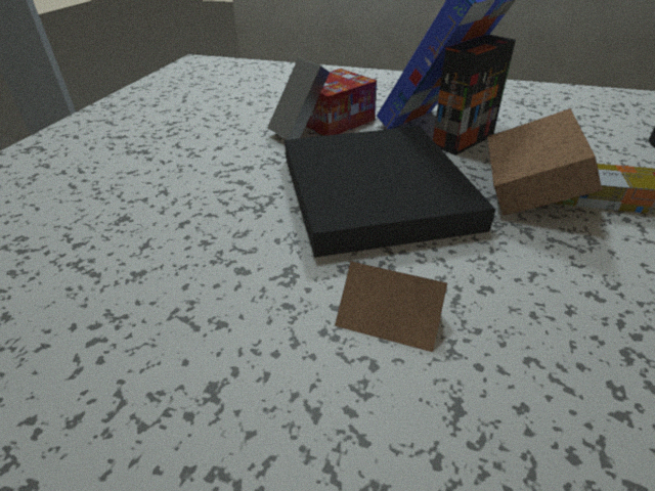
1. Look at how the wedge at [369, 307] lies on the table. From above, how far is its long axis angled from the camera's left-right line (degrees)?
20
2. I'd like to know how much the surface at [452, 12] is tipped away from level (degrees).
90
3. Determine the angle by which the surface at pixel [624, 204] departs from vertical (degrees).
0
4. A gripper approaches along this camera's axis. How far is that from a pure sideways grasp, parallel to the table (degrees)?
38
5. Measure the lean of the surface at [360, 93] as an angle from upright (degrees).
0
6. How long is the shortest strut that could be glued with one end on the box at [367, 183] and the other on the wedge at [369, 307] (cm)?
5
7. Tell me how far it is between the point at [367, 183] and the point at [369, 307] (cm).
17
